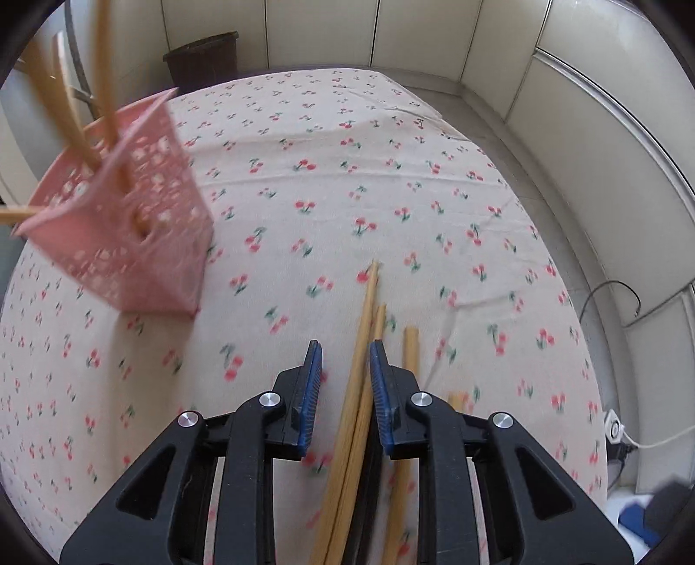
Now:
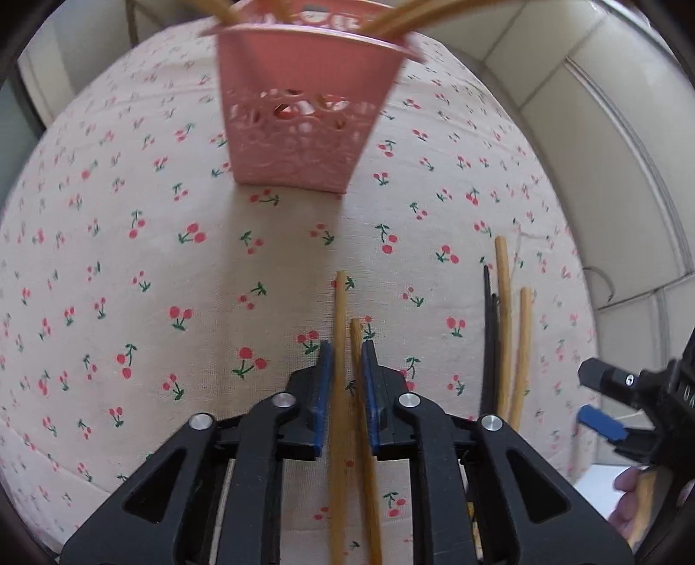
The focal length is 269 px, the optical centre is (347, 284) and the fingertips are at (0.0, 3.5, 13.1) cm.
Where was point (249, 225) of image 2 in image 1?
[124, 353]
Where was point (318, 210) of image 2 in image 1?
[171, 335]
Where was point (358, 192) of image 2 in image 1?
[210, 308]
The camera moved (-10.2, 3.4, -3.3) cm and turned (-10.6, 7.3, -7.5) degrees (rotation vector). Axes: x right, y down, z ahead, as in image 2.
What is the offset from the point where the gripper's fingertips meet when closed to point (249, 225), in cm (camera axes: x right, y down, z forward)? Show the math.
Same point in image 1: (124, 353)
Lens distortion: too large to triangulate
Depth ≈ 13.6 cm
Right of the camera ≈ -5.3 cm
Down from the camera ≈ -3.1 cm
Offset = (right, down, depth) - fingertips = (-5.3, -3.1, 13.6) - (0.0, 3.5, 13.1) = (-5.3, -6.6, 0.5) cm
Would the fingertips close on that exact spot? no
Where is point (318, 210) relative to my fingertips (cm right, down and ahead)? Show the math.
Same point in image 1: (171, 335)
Lens distortion: too large to triangulate
Depth ≈ 14.9 cm
Right of the camera = (x - centre x) × depth / focal length = (318 - 347) × 14.9 / 269 = -1.6 cm
Down from the camera = (y - centre y) × depth / focal length = (210 - 284) × 14.9 / 269 = -4.1 cm
Offset = (right, down, depth) - fingertips = (-1.6, -4.1, 14.9) - (0.0, 3.5, 13.1) = (-1.6, -7.6, 1.8) cm
Would the fingertips close on that exact spot? no
